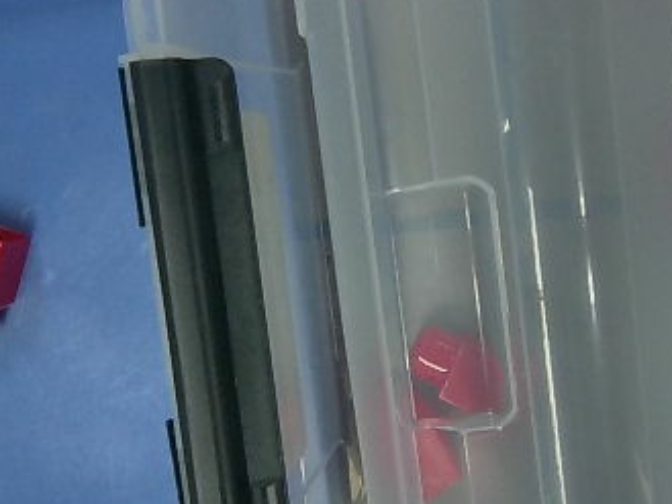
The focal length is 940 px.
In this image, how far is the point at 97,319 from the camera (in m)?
0.505

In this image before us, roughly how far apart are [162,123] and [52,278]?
22.3 centimetres

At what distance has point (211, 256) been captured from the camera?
312mm

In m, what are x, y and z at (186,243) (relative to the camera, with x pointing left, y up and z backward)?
(0.047, 0.003, -0.310)

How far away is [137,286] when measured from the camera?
50.0 centimetres

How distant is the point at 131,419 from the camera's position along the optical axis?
50.9 cm

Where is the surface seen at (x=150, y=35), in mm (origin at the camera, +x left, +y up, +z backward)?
(59, 69, -310)

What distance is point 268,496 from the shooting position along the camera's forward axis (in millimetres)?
323

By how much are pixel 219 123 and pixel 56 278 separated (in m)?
0.225

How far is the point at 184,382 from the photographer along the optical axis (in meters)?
0.314

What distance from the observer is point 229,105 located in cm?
31.5

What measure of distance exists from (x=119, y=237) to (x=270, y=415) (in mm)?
208

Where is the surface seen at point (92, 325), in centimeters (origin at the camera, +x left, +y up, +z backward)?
(12.4, -3.8, -50.5)

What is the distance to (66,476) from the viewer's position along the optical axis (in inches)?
20.35

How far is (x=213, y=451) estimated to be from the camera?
0.316 meters
